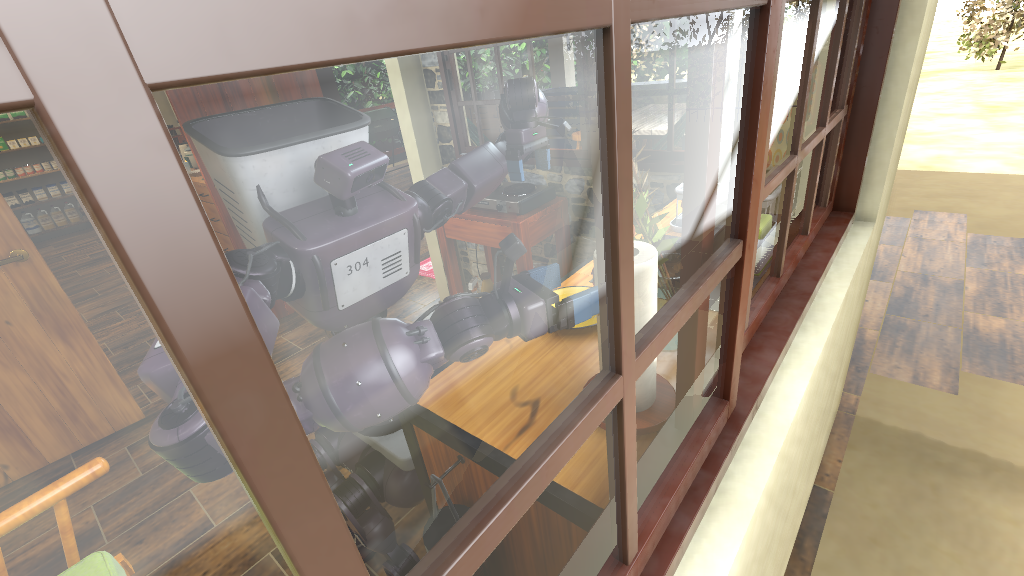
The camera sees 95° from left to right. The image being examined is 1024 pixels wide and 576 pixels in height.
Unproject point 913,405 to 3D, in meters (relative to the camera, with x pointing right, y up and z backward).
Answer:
(1.633, -0.478, -1.904)

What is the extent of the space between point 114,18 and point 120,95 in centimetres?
1.6

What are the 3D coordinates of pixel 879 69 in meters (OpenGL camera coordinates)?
(0.826, 0.491, -1.052)

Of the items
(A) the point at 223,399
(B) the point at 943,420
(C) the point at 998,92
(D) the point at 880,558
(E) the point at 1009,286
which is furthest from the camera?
(C) the point at 998,92

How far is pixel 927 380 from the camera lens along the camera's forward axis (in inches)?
79.27

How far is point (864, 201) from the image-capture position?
1.205 meters

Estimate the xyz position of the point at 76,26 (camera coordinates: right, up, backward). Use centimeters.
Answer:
(-8.9, 5.3, -9.5)

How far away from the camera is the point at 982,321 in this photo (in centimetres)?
230.8

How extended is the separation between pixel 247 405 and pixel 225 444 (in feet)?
0.042

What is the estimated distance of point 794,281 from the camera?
37.07 inches

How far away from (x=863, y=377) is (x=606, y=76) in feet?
7.951

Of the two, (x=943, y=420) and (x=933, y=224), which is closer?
(x=943, y=420)

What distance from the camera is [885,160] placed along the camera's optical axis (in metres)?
1.142

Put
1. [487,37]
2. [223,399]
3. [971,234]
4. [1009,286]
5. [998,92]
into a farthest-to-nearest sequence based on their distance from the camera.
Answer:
1. [998,92]
2. [971,234]
3. [1009,286]
4. [487,37]
5. [223,399]

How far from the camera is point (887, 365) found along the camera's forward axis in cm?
212.6

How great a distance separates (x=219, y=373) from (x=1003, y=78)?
463.23 inches

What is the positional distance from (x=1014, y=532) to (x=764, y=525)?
143.7 cm

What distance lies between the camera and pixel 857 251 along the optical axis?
3.565 ft

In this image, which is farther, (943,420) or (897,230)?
(897,230)

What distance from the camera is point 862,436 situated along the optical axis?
1804 millimetres

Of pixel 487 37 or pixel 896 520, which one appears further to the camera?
pixel 896 520

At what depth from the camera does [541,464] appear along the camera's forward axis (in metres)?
0.282

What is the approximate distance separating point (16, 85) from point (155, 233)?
0.036m
